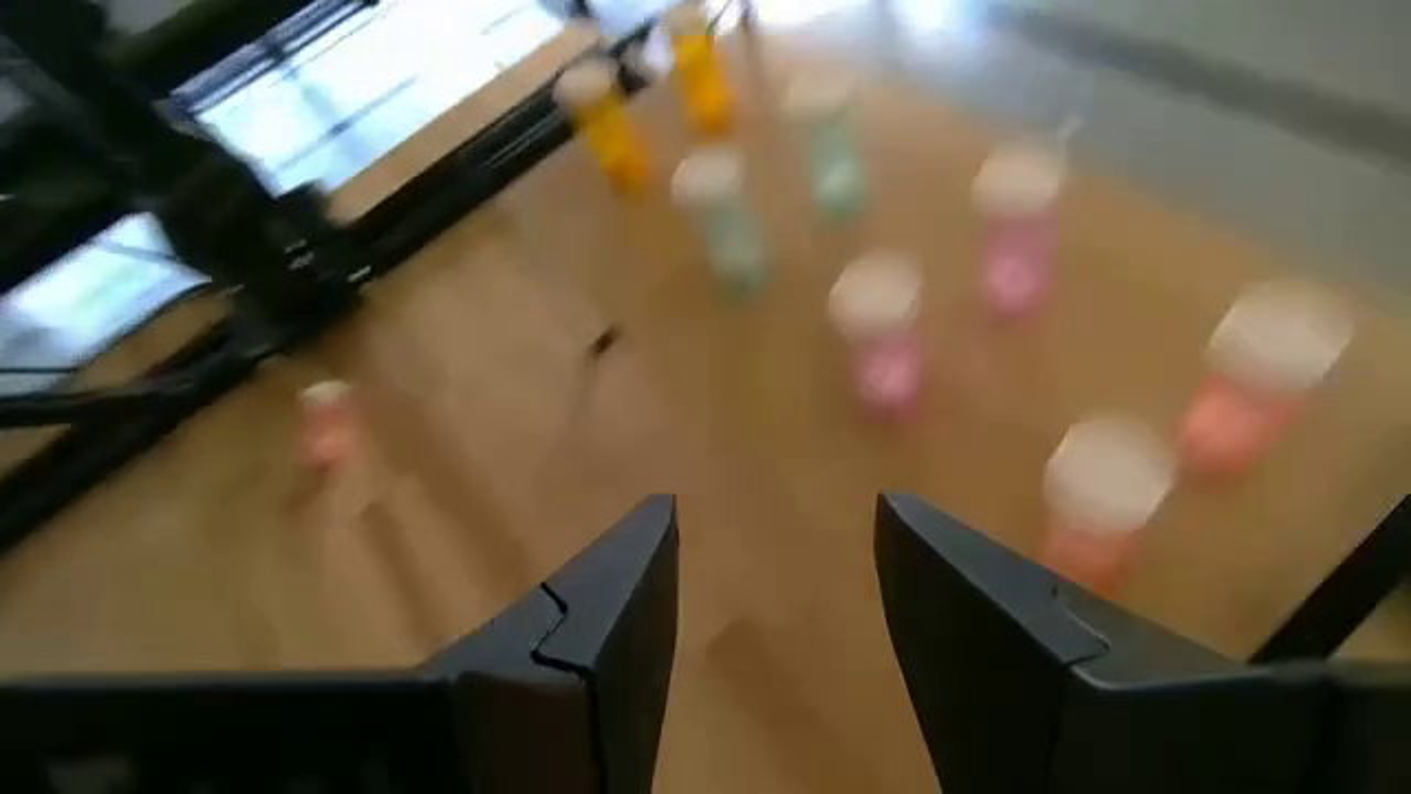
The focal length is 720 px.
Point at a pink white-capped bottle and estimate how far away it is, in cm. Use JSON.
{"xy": [1282, 338], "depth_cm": 17.8}
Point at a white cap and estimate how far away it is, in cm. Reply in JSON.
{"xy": [1110, 475], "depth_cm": 17.9}
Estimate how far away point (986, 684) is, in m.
0.071
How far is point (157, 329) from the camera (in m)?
0.690
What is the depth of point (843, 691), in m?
0.363
